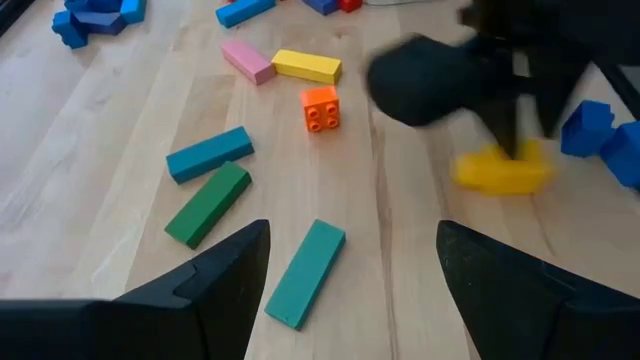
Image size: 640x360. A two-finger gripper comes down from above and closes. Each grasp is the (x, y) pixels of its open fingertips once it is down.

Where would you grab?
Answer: [[293, 122], [349, 110]]

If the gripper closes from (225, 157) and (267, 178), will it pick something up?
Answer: No

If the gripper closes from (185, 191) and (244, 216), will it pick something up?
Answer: Yes

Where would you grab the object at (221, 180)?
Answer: [[191, 193], [233, 218]]

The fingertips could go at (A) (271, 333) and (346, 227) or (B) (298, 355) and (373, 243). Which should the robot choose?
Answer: A

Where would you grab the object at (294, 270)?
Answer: [[280, 259], [339, 289]]

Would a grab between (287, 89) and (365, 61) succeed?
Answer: No

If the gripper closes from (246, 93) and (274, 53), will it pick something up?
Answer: Yes

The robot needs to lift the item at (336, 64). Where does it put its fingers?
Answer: [[247, 92], [283, 48]]

